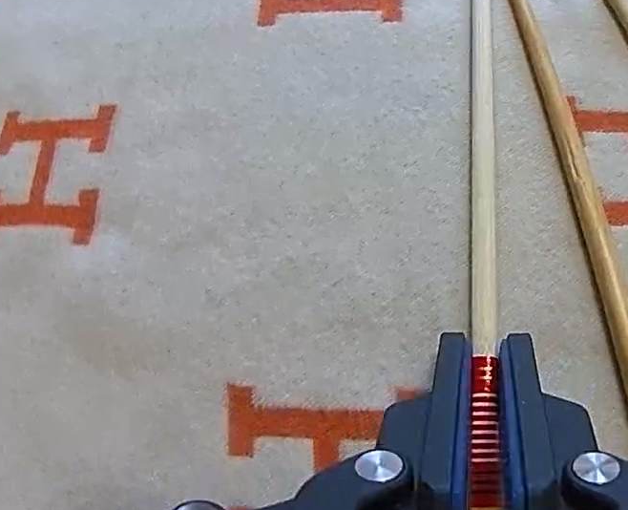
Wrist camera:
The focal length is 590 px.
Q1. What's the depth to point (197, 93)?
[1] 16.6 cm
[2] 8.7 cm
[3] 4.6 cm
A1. [1]

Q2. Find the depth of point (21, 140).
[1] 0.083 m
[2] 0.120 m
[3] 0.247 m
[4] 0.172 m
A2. [4]

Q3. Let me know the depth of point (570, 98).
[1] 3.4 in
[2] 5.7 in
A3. [2]

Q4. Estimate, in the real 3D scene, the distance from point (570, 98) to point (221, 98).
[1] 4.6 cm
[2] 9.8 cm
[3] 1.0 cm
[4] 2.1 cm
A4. [2]

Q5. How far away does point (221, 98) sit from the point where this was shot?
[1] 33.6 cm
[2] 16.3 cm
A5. [2]

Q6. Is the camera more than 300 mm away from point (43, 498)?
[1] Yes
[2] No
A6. [2]

